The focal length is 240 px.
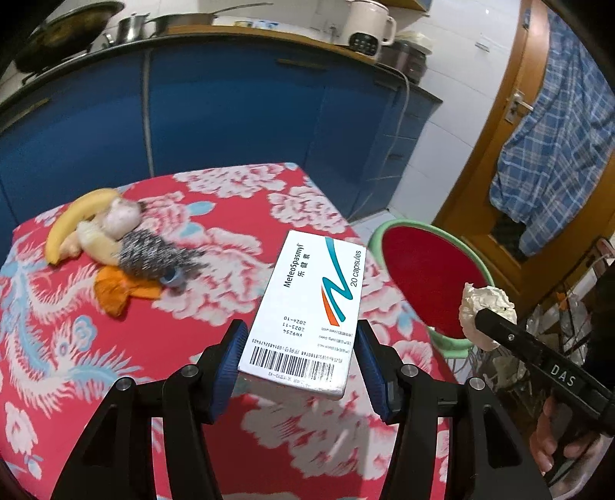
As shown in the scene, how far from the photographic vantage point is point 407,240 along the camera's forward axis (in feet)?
1.353

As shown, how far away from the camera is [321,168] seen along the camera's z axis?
2.555 feet

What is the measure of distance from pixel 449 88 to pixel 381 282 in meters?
1.208

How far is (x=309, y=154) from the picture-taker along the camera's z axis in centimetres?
69.5

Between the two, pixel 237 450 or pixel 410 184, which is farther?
pixel 410 184

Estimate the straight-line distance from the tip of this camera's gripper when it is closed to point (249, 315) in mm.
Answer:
83

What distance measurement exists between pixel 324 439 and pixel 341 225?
25.0 cm

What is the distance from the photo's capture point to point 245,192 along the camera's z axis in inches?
12.59

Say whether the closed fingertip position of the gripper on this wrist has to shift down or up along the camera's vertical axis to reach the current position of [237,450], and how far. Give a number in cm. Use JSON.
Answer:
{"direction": "down", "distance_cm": 9.6}

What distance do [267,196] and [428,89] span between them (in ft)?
3.908

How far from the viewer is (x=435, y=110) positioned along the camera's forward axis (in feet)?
2.912

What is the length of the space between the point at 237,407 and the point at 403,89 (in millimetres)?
1044

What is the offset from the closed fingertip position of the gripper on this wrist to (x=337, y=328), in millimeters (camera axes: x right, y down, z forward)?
(17, -4, -23)

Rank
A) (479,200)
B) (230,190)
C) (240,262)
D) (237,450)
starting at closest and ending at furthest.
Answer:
(237,450), (240,262), (230,190), (479,200)

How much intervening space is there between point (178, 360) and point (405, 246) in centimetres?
40.9

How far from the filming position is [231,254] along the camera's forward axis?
241 millimetres

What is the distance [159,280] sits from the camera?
19.2 centimetres

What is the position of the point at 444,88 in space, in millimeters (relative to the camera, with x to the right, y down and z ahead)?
(713, -876, 784)

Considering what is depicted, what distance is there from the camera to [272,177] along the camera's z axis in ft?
1.189

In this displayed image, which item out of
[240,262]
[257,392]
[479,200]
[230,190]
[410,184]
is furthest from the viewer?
[410,184]

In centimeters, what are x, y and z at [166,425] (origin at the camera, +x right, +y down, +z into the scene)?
(-3.8, 4.6, 4.7)

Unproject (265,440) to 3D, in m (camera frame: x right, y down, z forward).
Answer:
(-0.026, 0.126, 0.132)

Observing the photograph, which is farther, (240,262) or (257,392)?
(240,262)

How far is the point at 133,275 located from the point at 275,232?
16.5 centimetres

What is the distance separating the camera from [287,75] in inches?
17.42

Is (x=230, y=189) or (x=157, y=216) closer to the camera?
(x=157, y=216)

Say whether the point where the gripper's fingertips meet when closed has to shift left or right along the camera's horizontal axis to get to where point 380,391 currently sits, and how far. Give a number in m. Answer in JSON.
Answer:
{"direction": "right", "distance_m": 0.028}
